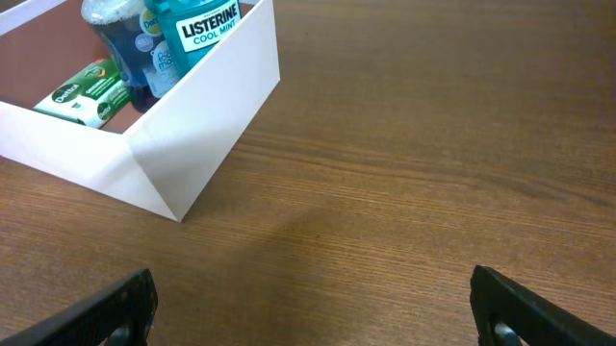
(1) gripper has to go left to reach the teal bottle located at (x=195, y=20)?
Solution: yes
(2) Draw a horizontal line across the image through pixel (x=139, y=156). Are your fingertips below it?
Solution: yes
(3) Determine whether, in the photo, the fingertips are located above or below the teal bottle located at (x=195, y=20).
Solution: below
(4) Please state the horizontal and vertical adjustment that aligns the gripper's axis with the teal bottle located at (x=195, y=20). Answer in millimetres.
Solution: left by 83 millimetres; up by 78 millimetres
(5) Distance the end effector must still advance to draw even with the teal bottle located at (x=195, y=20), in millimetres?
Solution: 187 millimetres
